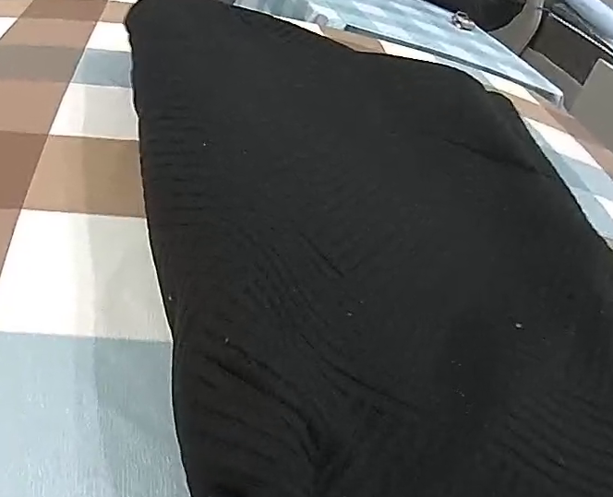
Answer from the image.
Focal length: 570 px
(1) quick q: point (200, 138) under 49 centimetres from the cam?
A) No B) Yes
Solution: B
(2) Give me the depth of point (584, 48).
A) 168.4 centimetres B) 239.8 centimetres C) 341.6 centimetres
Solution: B
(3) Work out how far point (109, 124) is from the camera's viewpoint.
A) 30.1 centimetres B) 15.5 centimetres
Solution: A
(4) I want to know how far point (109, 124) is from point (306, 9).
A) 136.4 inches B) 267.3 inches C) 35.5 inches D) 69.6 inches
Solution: C
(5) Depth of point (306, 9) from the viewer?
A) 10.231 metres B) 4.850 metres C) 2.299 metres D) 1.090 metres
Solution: D
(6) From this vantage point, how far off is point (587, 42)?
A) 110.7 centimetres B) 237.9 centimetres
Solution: B
